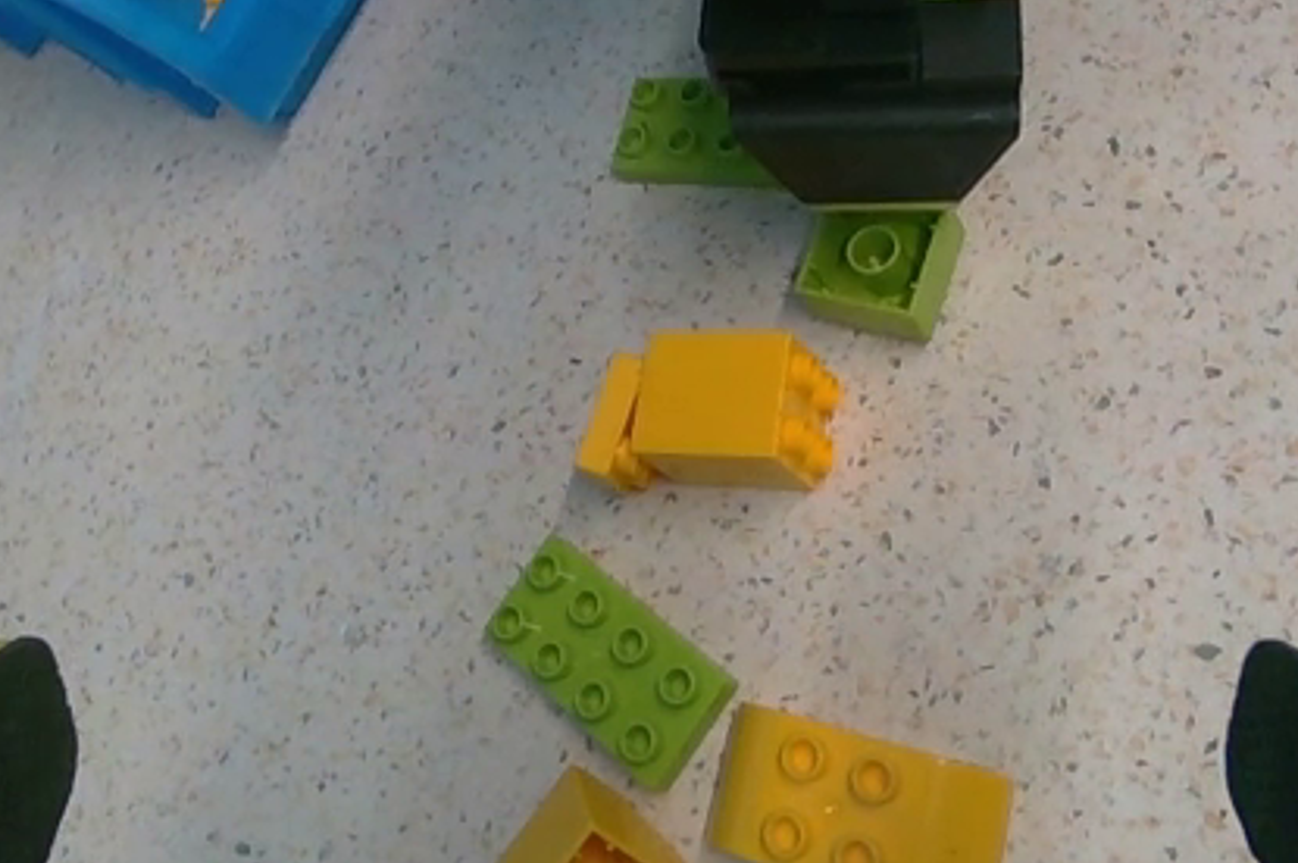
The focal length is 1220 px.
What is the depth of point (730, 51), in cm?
24.6
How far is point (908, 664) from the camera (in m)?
0.280
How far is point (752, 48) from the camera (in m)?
0.245
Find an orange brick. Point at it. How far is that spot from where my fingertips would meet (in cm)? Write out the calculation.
Where the fingertips would meet: pixel (648, 711), depth ≈ 9.3 cm
Orange brick: pixel (858, 814), depth ≈ 25.3 cm
Forward = object depth - fingertip depth = 25.3 - 9.3 = 16.0 cm
Right of the fingertips ≈ 4.6 cm
Down from the fingertips ≈ 8.1 cm
Straight-line distance = √(forward² + right² + down²) = √(16.0² + 4.6² + 8.1²) = 18.5 cm
